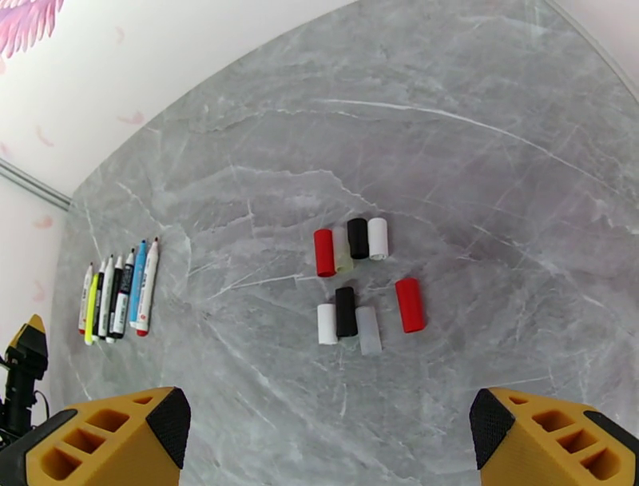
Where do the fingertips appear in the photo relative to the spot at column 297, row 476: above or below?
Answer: Above
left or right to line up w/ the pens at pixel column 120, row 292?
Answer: Left
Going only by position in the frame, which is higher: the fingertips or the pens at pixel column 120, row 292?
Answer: The pens at pixel column 120, row 292
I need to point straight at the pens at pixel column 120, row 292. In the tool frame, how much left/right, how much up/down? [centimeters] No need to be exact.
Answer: 29 centimeters to the left and 16 centimeters down
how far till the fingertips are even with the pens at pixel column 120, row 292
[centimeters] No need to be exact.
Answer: Around 27 centimeters
